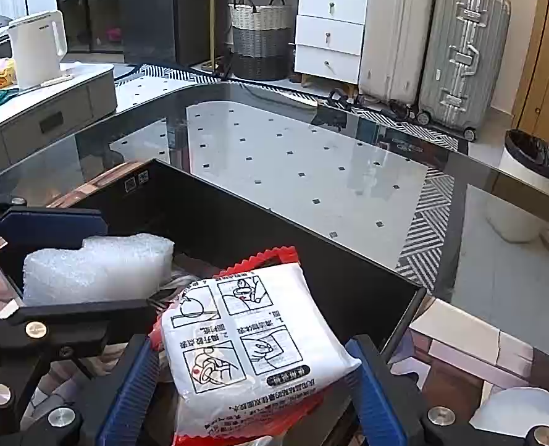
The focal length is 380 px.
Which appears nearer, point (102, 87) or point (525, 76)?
point (102, 87)

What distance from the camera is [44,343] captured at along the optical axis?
0.322 feet

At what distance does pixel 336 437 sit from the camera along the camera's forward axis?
109 millimetres

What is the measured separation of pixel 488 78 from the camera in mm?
1424

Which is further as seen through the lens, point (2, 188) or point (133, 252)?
point (2, 188)

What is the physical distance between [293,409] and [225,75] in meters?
2.15

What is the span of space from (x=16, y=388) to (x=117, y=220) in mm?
150

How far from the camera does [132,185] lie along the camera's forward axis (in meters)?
0.22

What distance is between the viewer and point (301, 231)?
0.18 metres

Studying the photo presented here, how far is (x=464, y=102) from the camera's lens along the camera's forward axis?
1.54 metres

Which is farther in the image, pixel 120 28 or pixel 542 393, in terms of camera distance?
pixel 120 28

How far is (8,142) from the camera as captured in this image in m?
0.76

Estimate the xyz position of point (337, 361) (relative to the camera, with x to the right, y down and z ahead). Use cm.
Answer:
(1.8, 3.8, 9.9)

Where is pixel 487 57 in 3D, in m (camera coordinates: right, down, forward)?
(0.945, -0.744, 1.370)

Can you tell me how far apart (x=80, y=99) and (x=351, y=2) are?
1311mm

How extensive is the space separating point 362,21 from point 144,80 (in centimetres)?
124.3

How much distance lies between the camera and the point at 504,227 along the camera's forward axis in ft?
1.21
